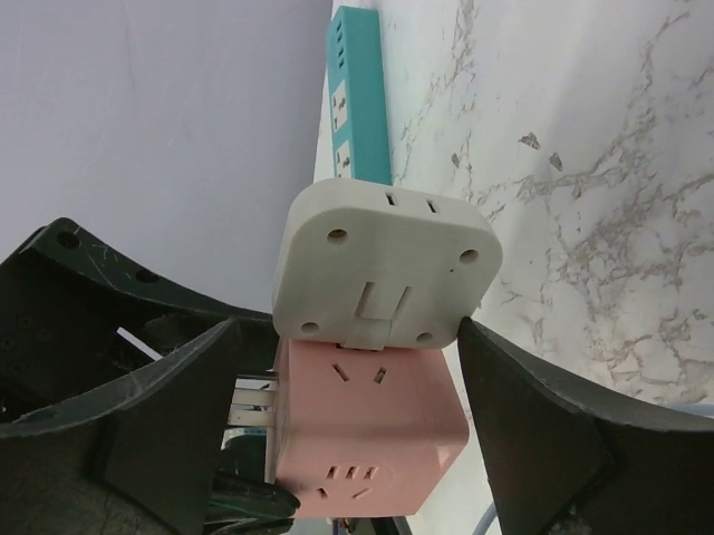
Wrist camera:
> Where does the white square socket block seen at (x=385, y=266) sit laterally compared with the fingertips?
Right by 1.1 centimeters.
